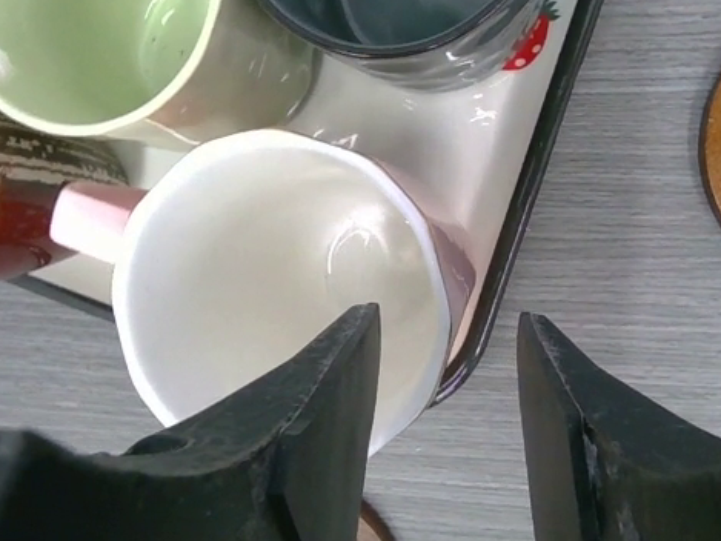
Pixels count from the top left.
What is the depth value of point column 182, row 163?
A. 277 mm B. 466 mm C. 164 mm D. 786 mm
C. 164 mm
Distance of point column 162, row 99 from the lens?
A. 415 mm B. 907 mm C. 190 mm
C. 190 mm
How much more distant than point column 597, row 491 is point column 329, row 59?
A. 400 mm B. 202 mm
B. 202 mm
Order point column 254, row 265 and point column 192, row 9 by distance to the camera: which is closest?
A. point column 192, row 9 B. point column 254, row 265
B. point column 254, row 265
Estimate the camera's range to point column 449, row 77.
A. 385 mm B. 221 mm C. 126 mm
B. 221 mm
